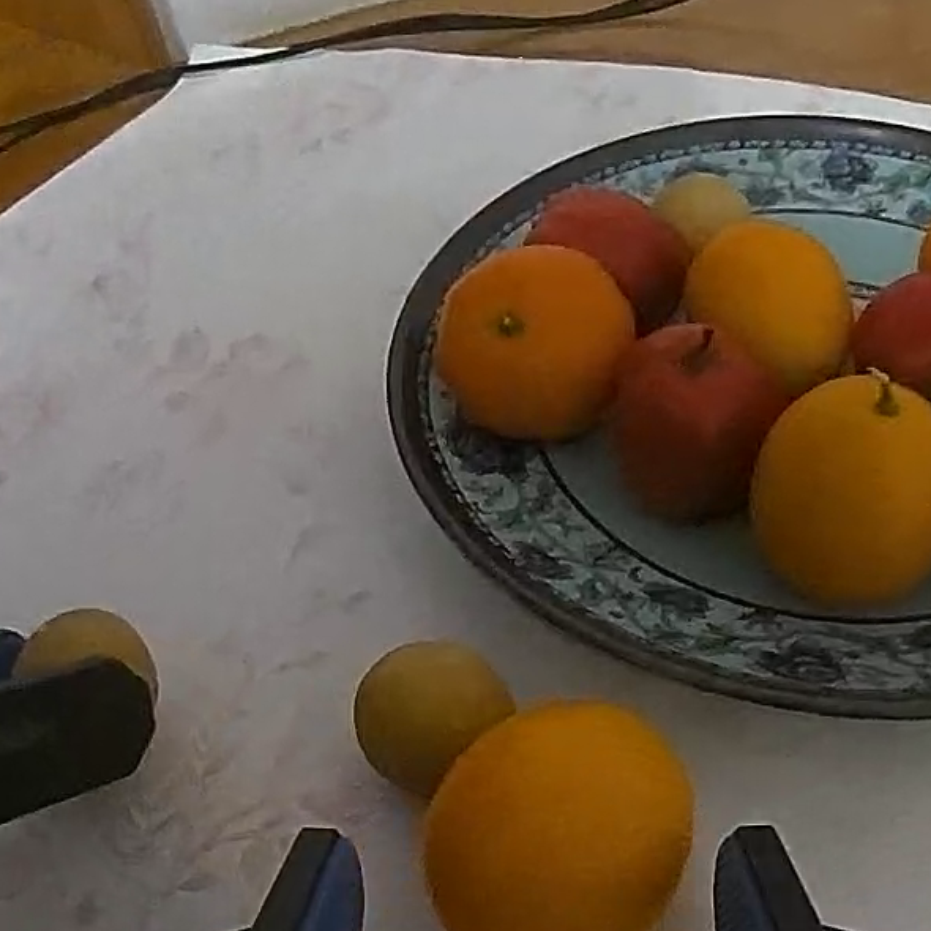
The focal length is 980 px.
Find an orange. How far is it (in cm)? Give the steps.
Location: (554, 849)
Edge pixels: (468, 748), (649, 929)
Size in pixels = √((649 - 468)² + (929 - 748)²) = 256 px
Physical size ≈ 3.2 cm
Distance = focal length · physical size / size in pixels = 980 · 3.2 / 256 = 12.2 cm
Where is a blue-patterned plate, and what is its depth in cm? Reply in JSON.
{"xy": [677, 600], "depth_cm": 15.6}
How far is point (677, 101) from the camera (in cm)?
28.9
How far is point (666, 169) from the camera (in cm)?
22.8
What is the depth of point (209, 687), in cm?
16.7
